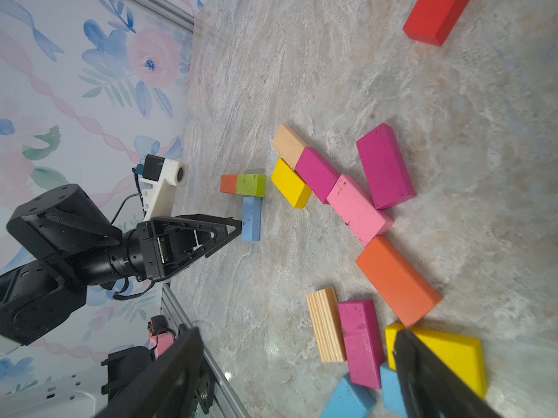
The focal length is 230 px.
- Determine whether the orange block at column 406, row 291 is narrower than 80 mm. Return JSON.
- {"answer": true}
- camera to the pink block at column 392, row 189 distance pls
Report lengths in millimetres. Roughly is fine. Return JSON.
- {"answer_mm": 183}
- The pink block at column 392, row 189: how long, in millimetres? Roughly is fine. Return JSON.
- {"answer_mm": 63}
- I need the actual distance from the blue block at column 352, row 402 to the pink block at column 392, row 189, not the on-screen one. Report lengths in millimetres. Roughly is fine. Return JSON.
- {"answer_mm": 172}
